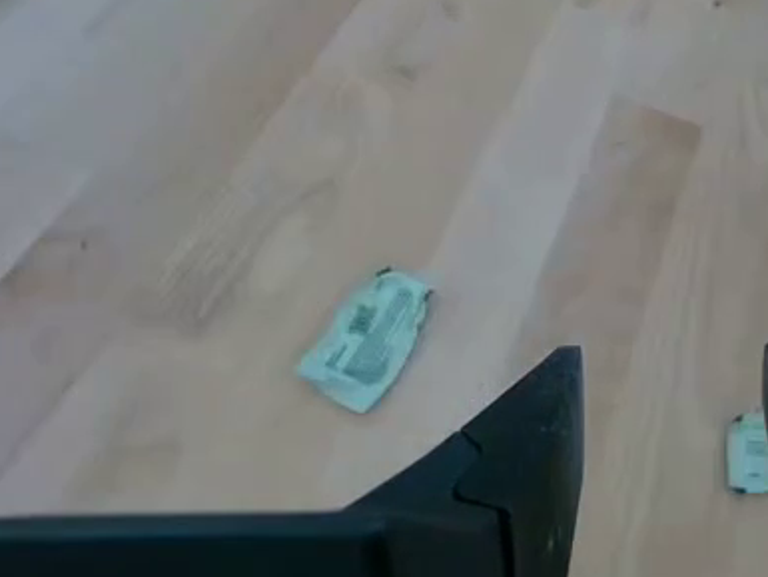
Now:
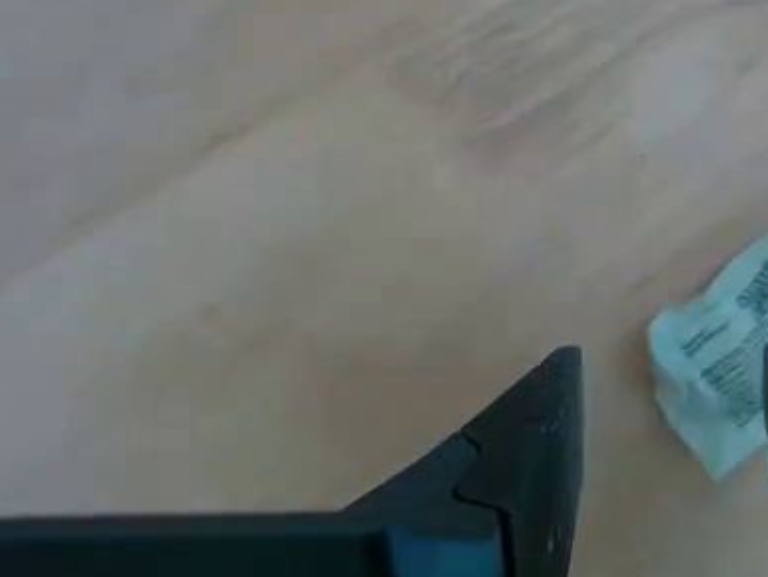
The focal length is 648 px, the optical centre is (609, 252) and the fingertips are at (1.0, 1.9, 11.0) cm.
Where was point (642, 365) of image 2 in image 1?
[308, 383]
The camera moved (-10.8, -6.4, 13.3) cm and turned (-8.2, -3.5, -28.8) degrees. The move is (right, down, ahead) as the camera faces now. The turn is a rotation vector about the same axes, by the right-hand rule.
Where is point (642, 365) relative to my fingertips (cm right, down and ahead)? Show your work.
In image 1: (308, 383)
Lens distortion: small
Corrected for the turn = (308, 383) rotated by (8.2, 3.5, 28.8) degrees = (352, 144)
Shift in x = 352 − 642 = -290 px
Pixels from centre = 352 − 609 = -257 px
Depth = (focal length × move right − pixels from centre × move ahead) ÷ shift = (648 × (-10.8) − (-257) × 13.3) ÷ (-290) = (-6998.4 − (-3418.1)) ÷ (-290) = -3580.3 ÷ (-290) = 12.3 cm
Right of the camera = (x − centre x) × depth ÷ focal length = (642 − 609) × 12.3 ÷ 648 = 0.6 cm
Down from the camera = (y − centre y) × depth ÷ focal length = (365 − 252) × 12.3 ÷ 648 = 2.1 cm
Offset = (right, down, depth) − fingertips = (0.6, 2.1, 12.3) − (1.0, 1.9, 11.0) = (-0.4, 0.2, 1.3) cm
Between the fingers? maybe
